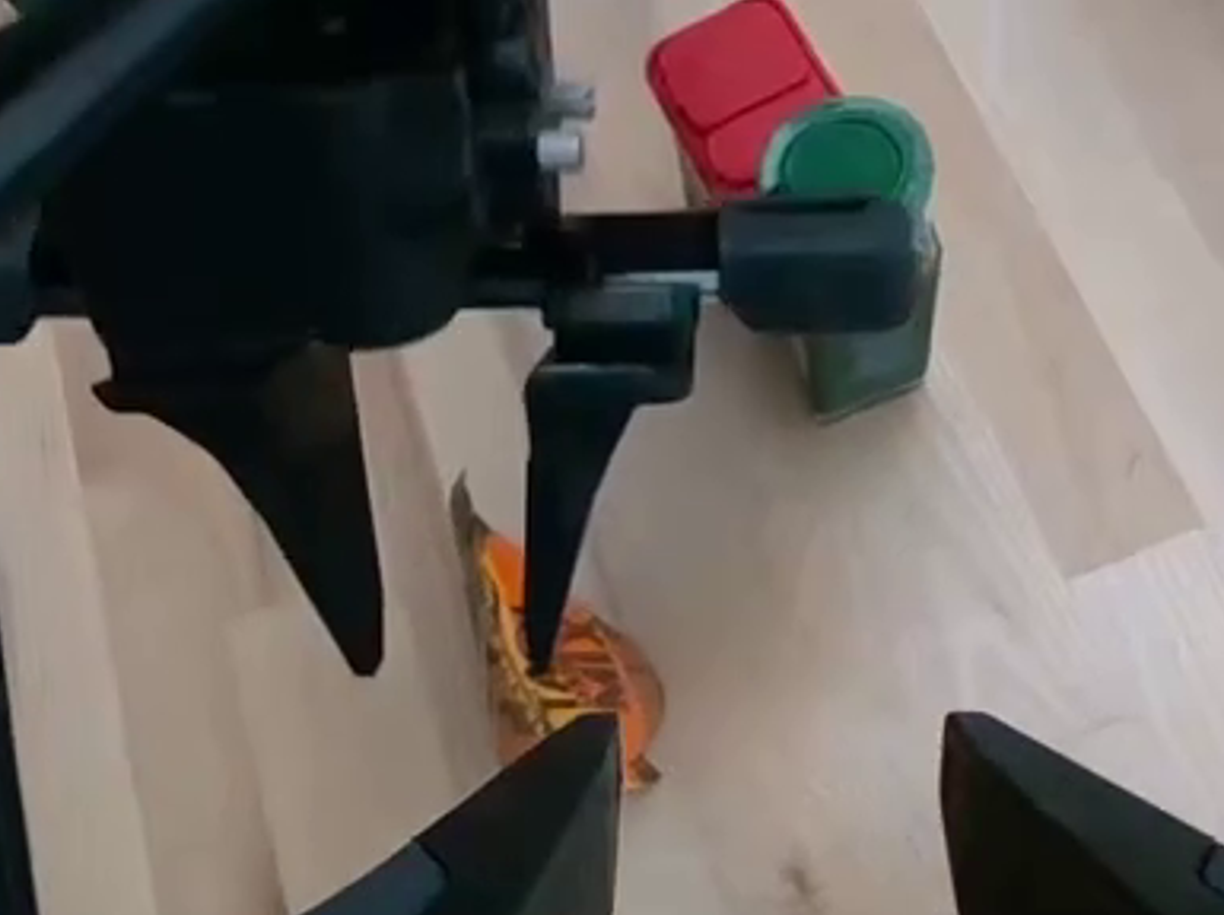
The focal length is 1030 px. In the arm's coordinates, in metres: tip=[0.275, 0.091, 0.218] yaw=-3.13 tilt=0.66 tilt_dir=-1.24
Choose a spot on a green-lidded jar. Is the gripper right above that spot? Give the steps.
Green-lidded jar: pixel (850, 150)
Spot straight below the gripper: (885, 818)
Error right in the image ≈ 0.004 m
Error up in the image ≈ 0.164 m
Image right, in the arm's axes = (cos(yaw), sin(yaw)) = (cos(-3.13), sin(-3.13)) = (-1.000, -0.012)
Image up, in the arm's axes = (-sin(yaw), cos(yaw)) = (0.012, -1.000)
Move = error right * image right + error up * image up = 0.004 * (-1.000, -0.012) + 0.164 * (0.012, -1.000) = (-0.002, -0.164) m
New position = tip + move = (0.275, 0.091) + (-0.002, -0.164) = (0.273, -0.073) m
Length of the move = sqrt((-0.002)^2 + (-0.164)^2) = 0.164 m
Lined up (within 0.02 m)? 0.164 >= 0.02, so no
